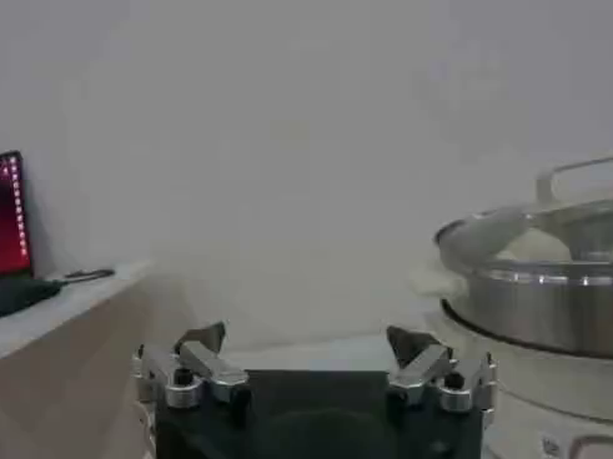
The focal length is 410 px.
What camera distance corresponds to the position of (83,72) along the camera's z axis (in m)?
0.735

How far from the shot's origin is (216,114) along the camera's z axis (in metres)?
0.725

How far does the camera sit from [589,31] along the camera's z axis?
0.622 metres

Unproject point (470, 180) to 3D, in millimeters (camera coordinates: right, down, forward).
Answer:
(272, -82, 699)

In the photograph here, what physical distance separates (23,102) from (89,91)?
0.456 feet

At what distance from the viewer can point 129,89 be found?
732 mm

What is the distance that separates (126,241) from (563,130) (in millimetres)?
782

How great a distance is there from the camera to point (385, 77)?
68.4 centimetres

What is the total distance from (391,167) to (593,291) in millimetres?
443

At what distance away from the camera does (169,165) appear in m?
0.749

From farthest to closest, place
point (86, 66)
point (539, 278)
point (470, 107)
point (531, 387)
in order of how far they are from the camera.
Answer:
point (86, 66), point (470, 107), point (531, 387), point (539, 278)

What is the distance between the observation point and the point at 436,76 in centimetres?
67.3

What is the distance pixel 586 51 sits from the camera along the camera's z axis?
0.629 metres

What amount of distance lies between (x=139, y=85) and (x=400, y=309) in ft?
2.047

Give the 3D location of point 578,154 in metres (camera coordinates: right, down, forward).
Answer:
(0.426, -0.119, 0.664)

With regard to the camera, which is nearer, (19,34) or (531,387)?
(531,387)

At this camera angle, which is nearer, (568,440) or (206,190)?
(568,440)

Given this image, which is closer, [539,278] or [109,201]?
[539,278]

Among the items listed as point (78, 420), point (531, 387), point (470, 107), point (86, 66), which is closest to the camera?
point (531, 387)

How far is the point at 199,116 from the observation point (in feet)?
2.392

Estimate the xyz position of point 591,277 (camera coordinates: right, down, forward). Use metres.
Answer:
(0.199, 0.034, 0.297)

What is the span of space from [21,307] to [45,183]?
326mm

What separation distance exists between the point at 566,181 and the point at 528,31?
0.784ft
